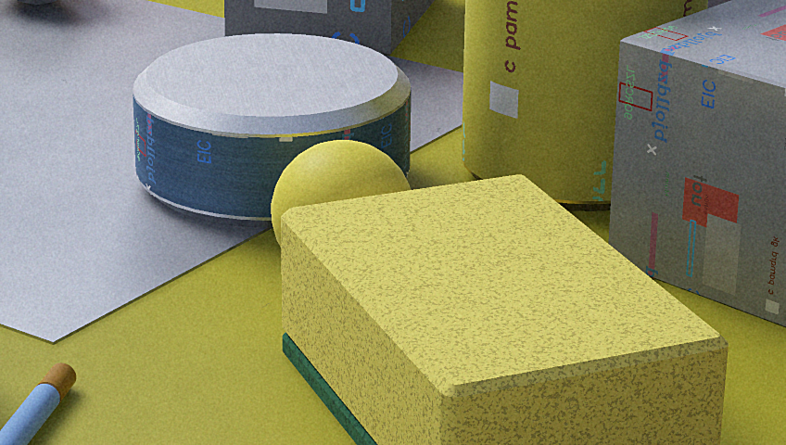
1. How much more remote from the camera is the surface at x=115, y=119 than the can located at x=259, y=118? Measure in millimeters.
97
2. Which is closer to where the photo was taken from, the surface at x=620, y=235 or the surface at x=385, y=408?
surface at x=385, y=408
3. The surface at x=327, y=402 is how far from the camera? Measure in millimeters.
517
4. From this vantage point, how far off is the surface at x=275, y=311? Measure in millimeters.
570
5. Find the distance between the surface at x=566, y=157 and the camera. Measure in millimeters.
627
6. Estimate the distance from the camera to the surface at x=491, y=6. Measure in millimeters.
624
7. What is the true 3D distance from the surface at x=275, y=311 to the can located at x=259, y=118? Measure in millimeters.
66
